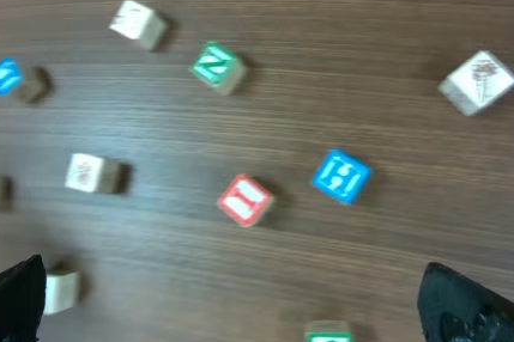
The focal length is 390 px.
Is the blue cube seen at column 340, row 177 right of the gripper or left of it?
right

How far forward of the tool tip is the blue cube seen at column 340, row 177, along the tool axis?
173 mm

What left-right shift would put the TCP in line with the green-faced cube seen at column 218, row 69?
left: 13 mm

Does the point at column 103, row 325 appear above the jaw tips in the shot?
no

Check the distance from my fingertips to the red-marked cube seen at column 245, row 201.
202 mm

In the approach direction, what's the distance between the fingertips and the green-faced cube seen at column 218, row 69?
240 mm

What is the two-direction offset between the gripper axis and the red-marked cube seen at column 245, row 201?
right: 8 mm and down: 95 mm

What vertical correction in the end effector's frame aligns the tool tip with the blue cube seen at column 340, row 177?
down: 71 mm

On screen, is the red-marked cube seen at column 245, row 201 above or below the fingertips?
above

